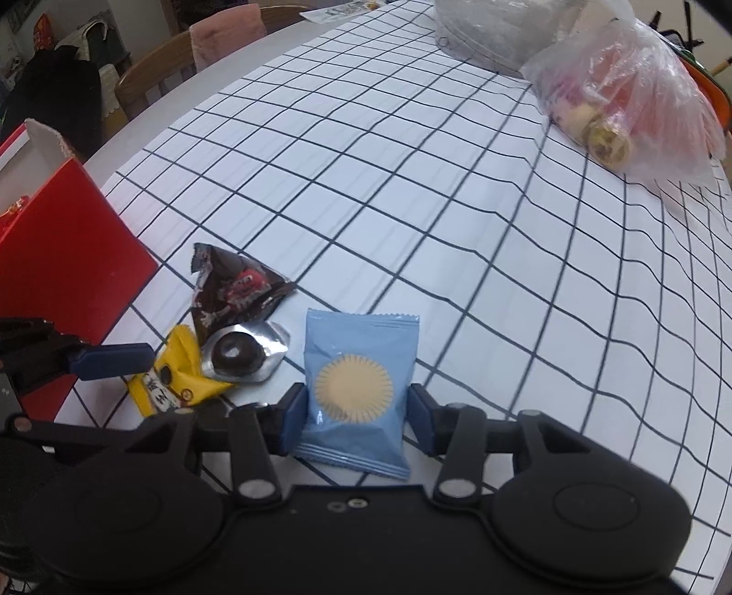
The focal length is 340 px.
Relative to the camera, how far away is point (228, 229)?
0.220 m

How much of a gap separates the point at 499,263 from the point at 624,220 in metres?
0.147

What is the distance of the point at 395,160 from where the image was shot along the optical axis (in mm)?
244

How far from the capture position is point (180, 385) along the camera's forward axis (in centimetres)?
14.7

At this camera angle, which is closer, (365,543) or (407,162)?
(365,543)

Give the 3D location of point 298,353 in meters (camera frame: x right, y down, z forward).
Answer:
(-0.032, 0.022, 0.179)

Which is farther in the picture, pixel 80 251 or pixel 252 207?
pixel 252 207

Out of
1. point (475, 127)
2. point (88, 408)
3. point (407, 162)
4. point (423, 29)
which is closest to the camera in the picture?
point (88, 408)

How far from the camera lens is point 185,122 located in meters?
0.294

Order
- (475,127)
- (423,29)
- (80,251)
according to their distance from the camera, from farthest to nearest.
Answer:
(423,29) → (475,127) → (80,251)

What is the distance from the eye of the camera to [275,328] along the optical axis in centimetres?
18.1

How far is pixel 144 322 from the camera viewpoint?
7.50 inches

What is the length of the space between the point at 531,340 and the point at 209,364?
0.173 meters

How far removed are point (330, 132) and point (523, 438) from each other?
0.899 ft

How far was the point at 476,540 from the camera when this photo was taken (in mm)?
44

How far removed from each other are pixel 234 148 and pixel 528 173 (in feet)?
0.821

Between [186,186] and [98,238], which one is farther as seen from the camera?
[186,186]

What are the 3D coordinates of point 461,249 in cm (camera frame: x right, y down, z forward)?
(6.4, -3.9, 20.3)

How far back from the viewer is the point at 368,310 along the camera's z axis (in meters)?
0.189

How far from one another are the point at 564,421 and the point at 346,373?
123 mm

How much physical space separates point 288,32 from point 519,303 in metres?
0.560

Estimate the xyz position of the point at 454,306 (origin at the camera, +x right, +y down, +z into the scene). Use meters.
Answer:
(0.054, -0.003, 0.187)

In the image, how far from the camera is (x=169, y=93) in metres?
0.345
